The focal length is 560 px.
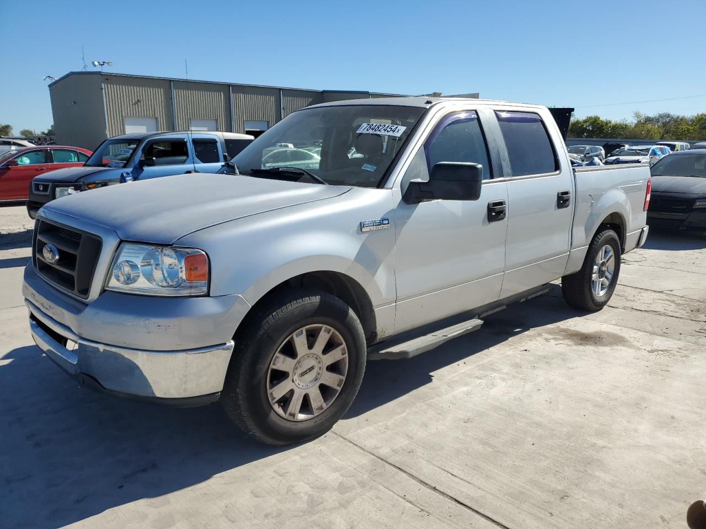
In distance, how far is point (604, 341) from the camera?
4.82 m

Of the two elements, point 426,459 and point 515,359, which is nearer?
point 426,459

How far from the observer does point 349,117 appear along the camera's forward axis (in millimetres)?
3932

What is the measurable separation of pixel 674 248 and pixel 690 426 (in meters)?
7.01

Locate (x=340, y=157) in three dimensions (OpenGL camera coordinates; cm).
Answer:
(-8, 71, -370)

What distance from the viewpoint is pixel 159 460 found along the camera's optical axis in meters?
2.96

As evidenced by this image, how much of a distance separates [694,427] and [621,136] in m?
77.8

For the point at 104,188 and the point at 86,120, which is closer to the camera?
the point at 104,188

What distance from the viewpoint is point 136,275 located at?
2594mm

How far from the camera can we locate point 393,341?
351 cm

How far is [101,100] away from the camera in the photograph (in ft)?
92.1

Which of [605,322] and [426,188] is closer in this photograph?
[426,188]

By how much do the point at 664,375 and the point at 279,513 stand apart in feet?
10.1

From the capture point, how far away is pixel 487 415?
11.4 ft

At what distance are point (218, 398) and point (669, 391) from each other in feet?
10.1

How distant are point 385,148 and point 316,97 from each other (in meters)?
34.3

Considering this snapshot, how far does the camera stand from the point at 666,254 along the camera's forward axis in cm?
890

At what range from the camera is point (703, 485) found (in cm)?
278

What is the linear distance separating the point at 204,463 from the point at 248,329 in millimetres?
807

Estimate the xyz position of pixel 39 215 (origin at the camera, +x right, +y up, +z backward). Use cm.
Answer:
(-191, 30, -341)

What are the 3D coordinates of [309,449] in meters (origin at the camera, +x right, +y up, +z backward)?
(-0.24, -1.03, -3.09)

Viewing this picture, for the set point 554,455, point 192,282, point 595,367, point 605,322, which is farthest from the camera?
point 605,322

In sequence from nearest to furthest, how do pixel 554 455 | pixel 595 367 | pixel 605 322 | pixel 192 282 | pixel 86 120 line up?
pixel 192 282 → pixel 554 455 → pixel 595 367 → pixel 605 322 → pixel 86 120
